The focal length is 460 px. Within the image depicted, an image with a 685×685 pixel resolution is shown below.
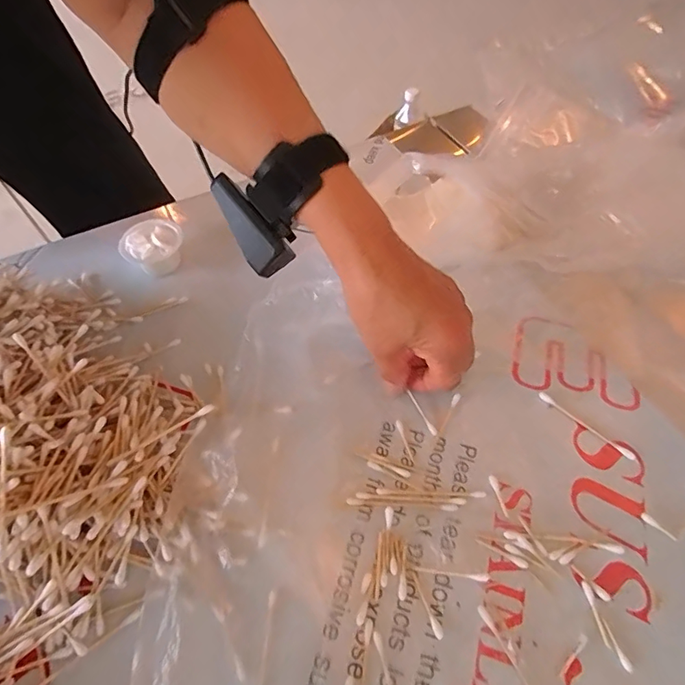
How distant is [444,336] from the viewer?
0.922 ft

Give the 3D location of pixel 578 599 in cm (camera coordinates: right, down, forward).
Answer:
(13.9, 15.1, 26.9)

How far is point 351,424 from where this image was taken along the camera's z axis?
0.34 m

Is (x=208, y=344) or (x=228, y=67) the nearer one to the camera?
(x=228, y=67)

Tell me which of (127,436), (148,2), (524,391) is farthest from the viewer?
(524,391)

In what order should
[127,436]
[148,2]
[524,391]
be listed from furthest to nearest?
1. [524,391]
2. [127,436]
3. [148,2]

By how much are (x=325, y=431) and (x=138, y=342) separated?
176mm

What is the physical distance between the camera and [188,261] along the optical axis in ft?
1.41

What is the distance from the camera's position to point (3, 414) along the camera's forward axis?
275mm

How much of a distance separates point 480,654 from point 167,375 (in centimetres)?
28.0

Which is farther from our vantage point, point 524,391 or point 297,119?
point 524,391

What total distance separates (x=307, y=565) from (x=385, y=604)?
52 millimetres

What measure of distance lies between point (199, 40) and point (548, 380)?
1.061 ft

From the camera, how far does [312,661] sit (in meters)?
0.26

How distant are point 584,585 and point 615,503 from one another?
0.194 feet

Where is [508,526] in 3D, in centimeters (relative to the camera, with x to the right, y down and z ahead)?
(10.6, 11.7, 29.2)

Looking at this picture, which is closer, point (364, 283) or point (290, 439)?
point (364, 283)

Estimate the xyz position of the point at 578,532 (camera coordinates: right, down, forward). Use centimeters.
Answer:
(15.0, 12.1, 29.1)

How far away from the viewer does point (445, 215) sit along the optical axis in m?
0.41

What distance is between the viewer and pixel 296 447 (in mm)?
324

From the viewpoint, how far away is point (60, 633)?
264mm

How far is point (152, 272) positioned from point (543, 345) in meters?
0.35

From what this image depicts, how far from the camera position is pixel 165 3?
0.25 metres
